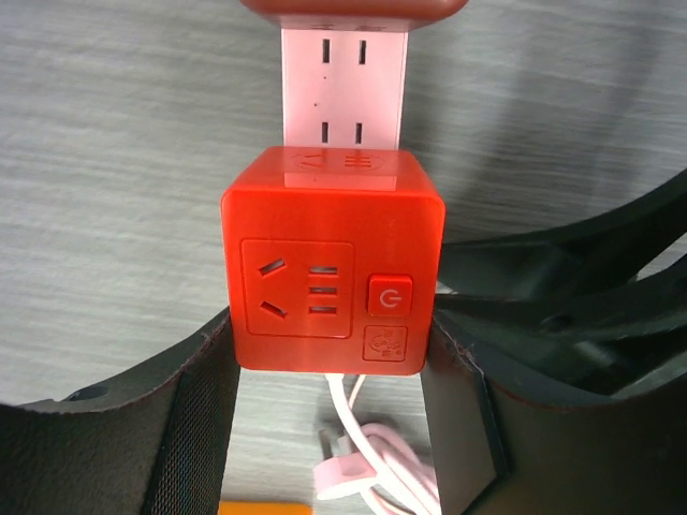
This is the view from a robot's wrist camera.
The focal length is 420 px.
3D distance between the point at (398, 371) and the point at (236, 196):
0.07 m
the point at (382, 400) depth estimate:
0.26 m
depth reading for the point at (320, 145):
0.17 m
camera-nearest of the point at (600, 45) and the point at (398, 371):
the point at (398, 371)
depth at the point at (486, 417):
0.08 m
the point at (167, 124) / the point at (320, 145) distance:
0.08 m
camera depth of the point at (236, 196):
0.11 m
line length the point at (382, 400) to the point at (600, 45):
0.22 m
